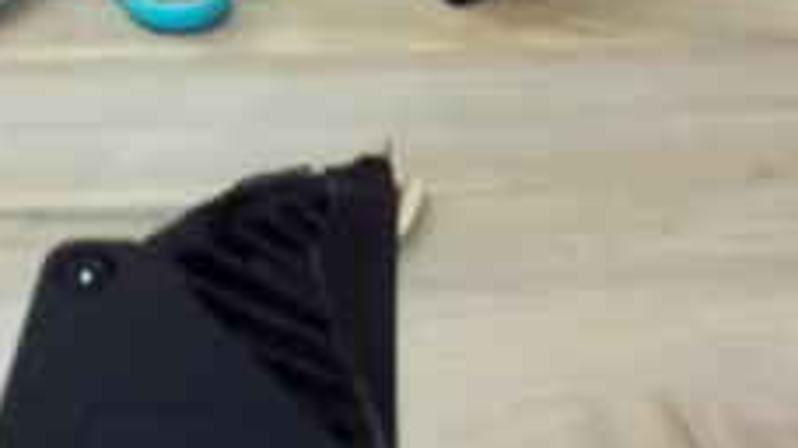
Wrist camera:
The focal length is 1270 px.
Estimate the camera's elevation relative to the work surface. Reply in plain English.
The lens's height over the work surface is 29.4 cm.
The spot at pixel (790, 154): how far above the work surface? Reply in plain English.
Relative to the work surface, the height of the spot at pixel (790, 154) is 0.0 cm.
